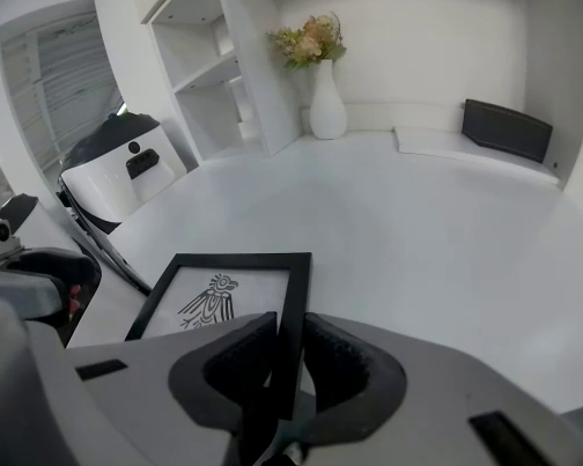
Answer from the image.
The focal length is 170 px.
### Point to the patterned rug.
Patterned rug not visible

### Locate the flower vase and estimate the distance from the camera (inches).
(326, 103), 14.6 inches

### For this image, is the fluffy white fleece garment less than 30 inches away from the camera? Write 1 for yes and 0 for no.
No fluffy white fleece garment in view

